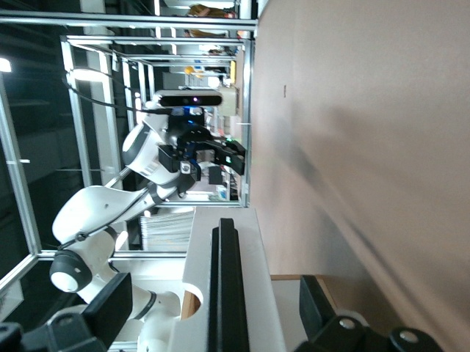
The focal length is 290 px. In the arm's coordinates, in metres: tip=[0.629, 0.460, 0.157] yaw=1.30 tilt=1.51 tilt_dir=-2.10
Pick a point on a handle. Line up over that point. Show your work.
Handle: at (224, 287)
Spot straight below the gripper: (469, 272)
Gap right in the picture ≈ -0.028 m
Gap up in the picture ≈ -0.010 m
Picture right, in the arm's axes = (cos(yaw), sin(yaw)) = (cos(1.30), sin(1.30)) = (0.267, 0.964)
Picture up, in the arm's axes = (-sin(yaw), cos(yaw)) = (-0.964, 0.267)
Move = gap right × picture right + gap up × picture up = -0.028 × (0.267, 0.964) + (-0.010) × (-0.964, 0.267) = (0.002, -0.030) m
New position = tip + move = (0.629, 0.460) + (0.002, -0.030) = (0.631, 0.430) m
Distance to move = √(0.002² + (-0.030)²) = 0.030 m
Lined up already (within 0.02 m)? 0.030 ≥ 0.02, so no
